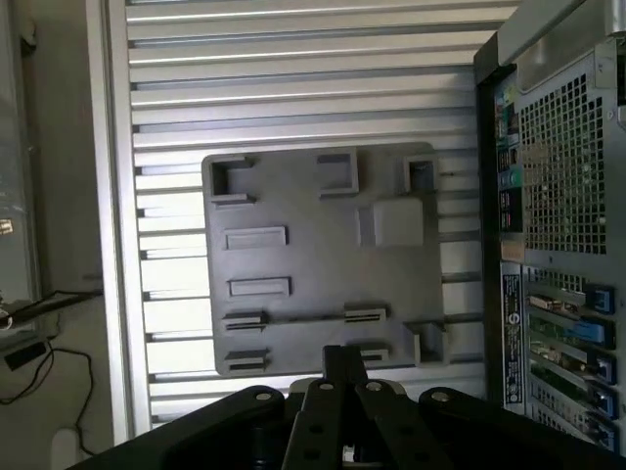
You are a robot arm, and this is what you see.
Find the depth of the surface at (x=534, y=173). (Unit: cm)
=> 29.1cm.
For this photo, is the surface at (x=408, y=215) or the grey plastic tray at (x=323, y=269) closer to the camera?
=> Should be the surface at (x=408, y=215).
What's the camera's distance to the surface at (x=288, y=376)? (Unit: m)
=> About 0.367m from the camera.
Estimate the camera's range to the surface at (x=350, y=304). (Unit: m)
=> 0.358m or so.
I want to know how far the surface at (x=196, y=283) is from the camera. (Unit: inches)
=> The camera is 14.4in from the surface at (x=196, y=283).
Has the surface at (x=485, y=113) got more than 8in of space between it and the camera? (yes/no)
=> yes
